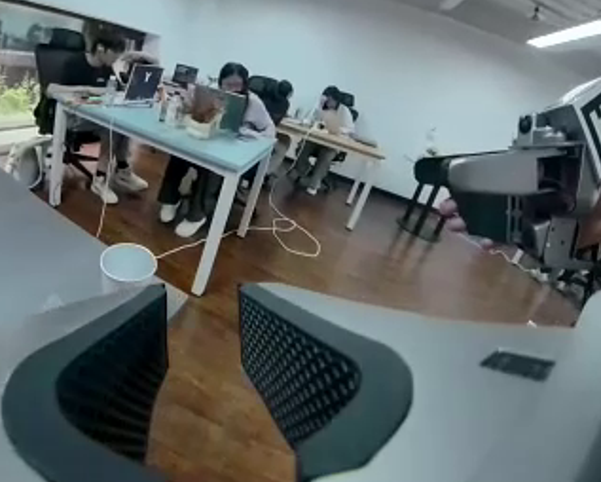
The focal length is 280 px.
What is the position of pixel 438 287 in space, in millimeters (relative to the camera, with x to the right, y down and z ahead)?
(1115, 406, 2458)

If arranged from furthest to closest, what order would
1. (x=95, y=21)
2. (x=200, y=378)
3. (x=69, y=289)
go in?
(x=95, y=21) > (x=200, y=378) > (x=69, y=289)

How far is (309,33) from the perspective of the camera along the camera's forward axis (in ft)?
10.528

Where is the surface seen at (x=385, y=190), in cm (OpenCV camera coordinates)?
(118.7, -64.2, 406.7)

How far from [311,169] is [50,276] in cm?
313.3

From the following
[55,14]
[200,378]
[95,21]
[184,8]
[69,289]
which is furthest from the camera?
[184,8]

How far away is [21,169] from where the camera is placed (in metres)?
1.188

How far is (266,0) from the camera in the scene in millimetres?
3016

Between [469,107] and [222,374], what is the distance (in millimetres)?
4162

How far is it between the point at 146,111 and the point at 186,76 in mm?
2079

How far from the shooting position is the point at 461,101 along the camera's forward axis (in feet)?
11.596

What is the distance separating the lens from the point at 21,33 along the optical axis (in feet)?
3.684

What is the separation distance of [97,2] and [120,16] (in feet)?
1.166

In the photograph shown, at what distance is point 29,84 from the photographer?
147.7cm

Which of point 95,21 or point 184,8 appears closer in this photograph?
point 95,21

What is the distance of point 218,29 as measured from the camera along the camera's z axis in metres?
3.176

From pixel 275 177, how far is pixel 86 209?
2.069m

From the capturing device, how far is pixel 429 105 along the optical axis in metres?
3.568

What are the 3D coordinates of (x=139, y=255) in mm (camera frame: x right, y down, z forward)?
(-213, 30, 358)

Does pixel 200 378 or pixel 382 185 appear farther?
pixel 382 185

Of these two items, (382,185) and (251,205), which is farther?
(382,185)

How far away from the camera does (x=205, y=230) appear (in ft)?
6.214

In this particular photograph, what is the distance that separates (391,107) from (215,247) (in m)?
3.307
